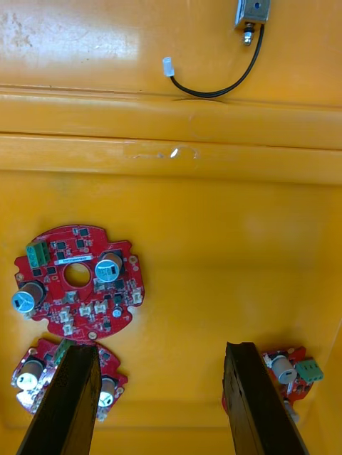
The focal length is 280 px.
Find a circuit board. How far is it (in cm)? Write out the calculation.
Pixel: (78, 280)
Opposite edges: (15, 278), (143, 287)
Size in the image = √((143 − 15)² + (287 − 278)²) = 128 px
Real size ≈ 9.4 cm
Distance from the camera = focal length × real size ÷ size in the image = 280 × 9.4 ÷ 128 = 20.6 cm
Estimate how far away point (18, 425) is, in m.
0.269
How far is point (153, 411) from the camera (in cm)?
26.9
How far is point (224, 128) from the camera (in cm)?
11.3
